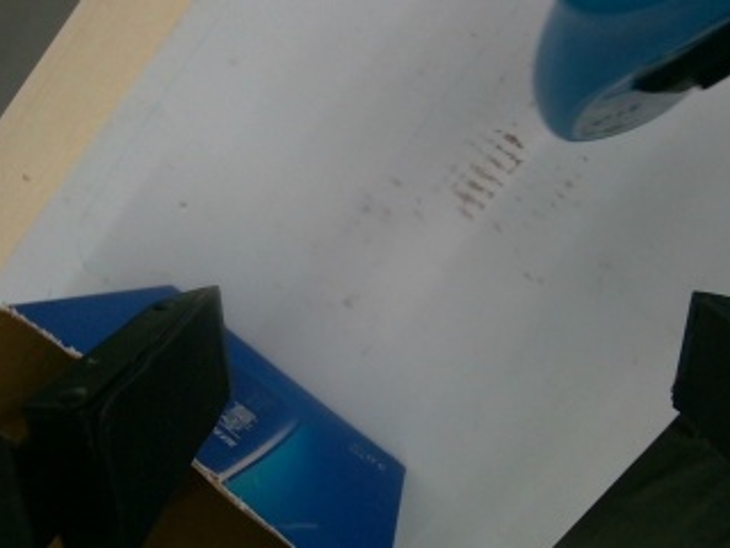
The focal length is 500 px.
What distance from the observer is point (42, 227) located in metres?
0.431

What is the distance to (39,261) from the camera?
434 millimetres

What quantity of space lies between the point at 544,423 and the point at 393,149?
9.78 inches

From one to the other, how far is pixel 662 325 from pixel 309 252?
0.284 metres

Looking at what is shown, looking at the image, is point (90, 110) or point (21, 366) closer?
point (21, 366)

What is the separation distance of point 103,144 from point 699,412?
0.450m

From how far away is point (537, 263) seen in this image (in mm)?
377

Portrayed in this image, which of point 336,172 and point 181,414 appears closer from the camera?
point 181,414

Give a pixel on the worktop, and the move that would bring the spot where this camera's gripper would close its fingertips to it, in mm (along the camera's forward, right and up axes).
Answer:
(372, 229), offset (281, -11, 43)

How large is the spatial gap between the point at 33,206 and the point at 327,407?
30.7 centimetres

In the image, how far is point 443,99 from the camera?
0.378m

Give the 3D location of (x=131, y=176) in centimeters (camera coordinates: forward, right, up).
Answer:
(41.8, -19.0, 7.9)

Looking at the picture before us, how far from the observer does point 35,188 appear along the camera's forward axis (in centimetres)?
44.3

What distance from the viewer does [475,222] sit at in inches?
15.03

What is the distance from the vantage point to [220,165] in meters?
0.407

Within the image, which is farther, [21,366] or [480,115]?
[480,115]

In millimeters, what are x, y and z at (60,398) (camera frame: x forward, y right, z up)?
(63, -37, -15)

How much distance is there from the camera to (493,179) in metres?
0.377
